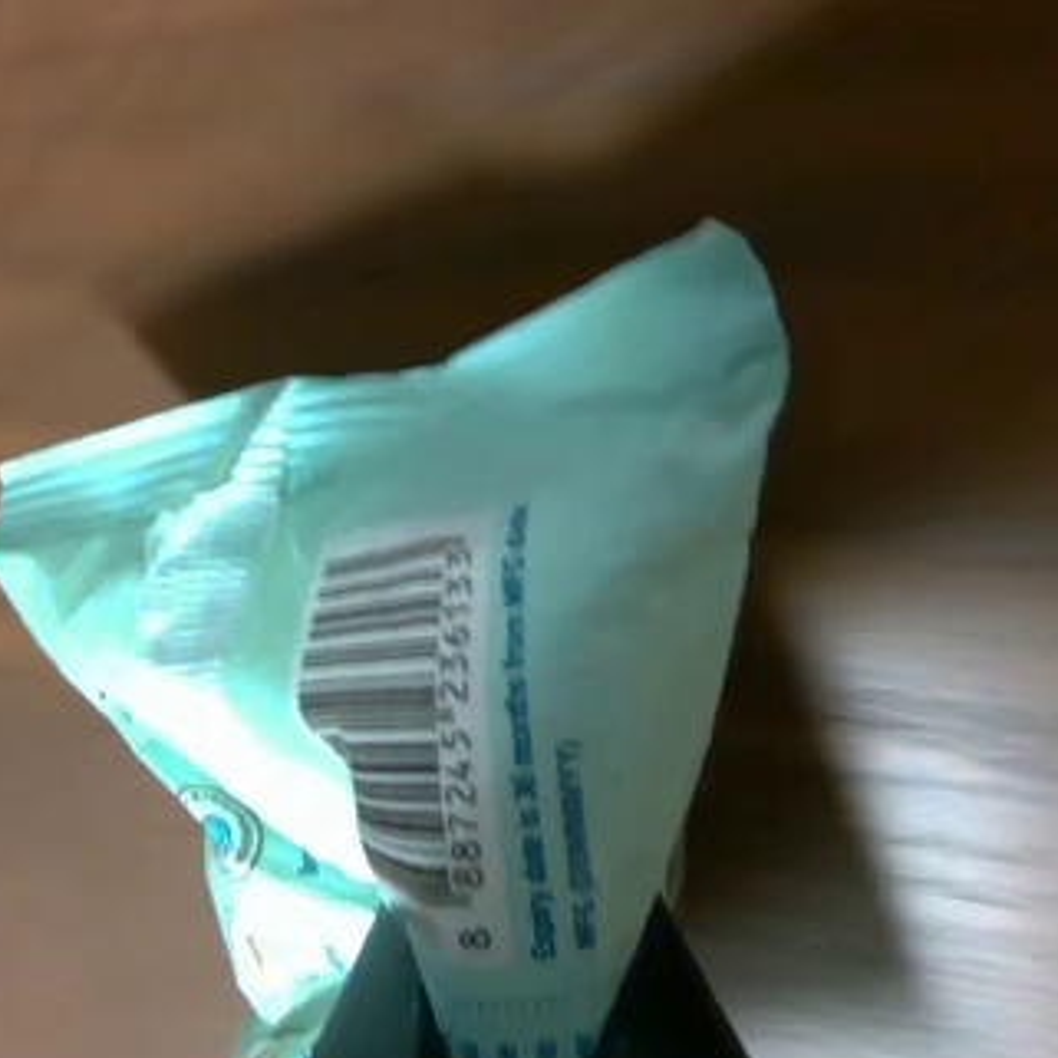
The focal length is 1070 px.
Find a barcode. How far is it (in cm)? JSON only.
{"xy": [390, 660], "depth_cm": 8.0}
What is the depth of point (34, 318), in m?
0.128
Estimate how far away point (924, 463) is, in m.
0.095
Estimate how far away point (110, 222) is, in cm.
11.8
